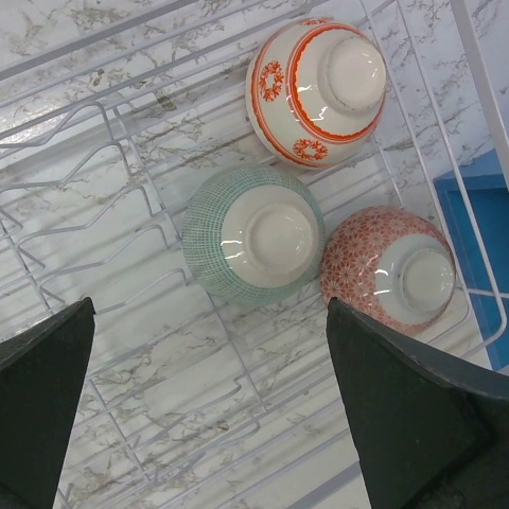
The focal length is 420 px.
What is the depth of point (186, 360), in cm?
35.2
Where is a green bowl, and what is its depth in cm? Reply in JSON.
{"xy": [210, 204], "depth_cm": 28.8}
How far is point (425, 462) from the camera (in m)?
0.082
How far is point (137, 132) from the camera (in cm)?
32.0
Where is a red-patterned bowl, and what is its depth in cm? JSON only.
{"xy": [387, 259], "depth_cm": 30.8}
